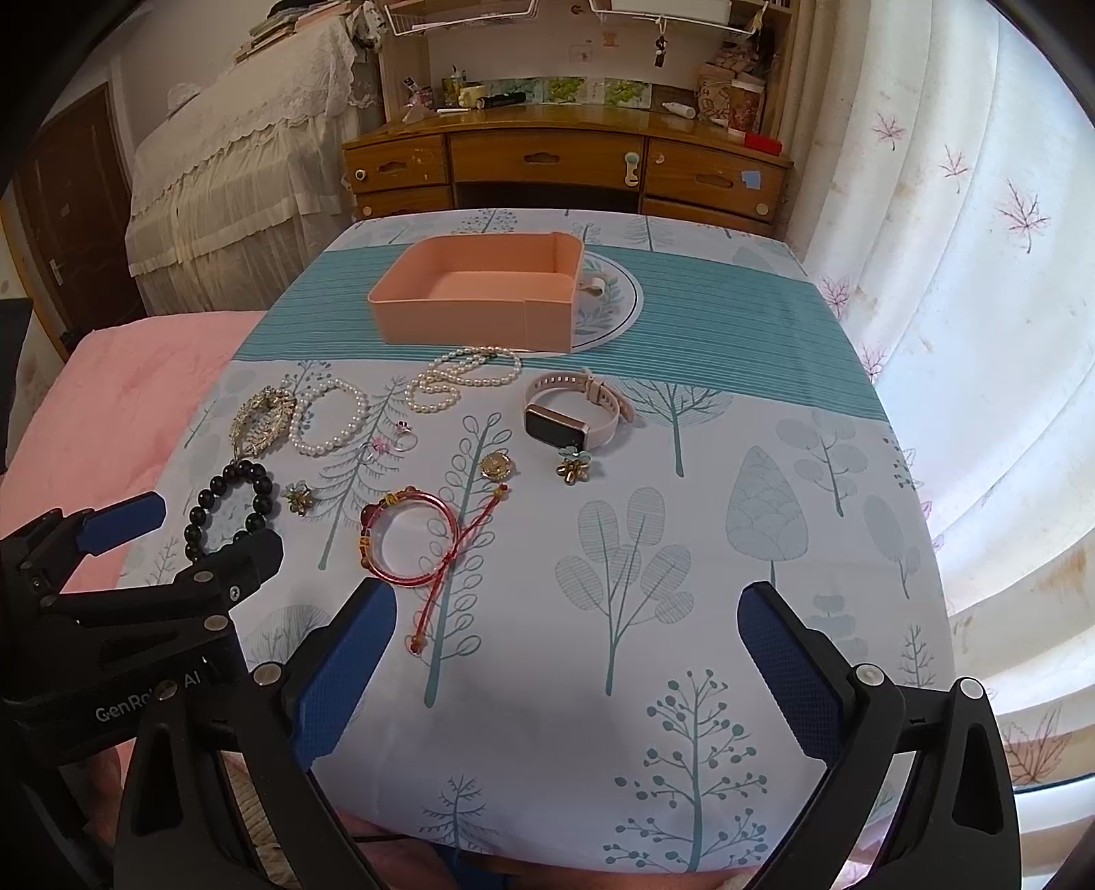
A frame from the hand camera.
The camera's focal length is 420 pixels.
Query: I'm curious how wide the pink-strapped watch near (545,424) is. A rough figure will do.
Result: 3 inches.
Query: Guess how far the tree-print cloth near (583,712) is from the lens. A rough figure will do.
Result: 7 inches.
Query: What is the depth value of the wooden dresser near (522,155)? A rough figure will do.
Result: 32 inches.
Query: what depth is the pink box near (462,310) at
A rough figure will do.
Result: 12 inches.
